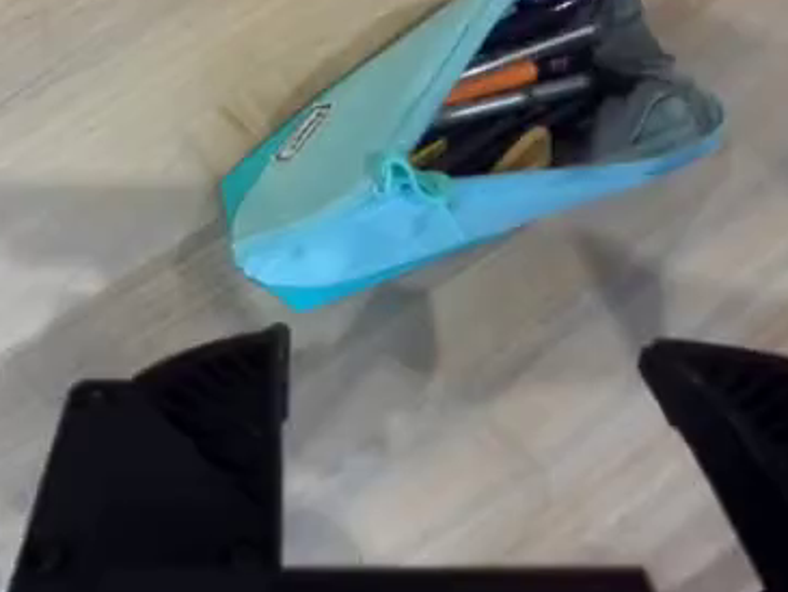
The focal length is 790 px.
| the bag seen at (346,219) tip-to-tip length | 228 mm |
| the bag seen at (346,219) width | 93 mm |
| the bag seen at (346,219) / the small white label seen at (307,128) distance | 61 mm |
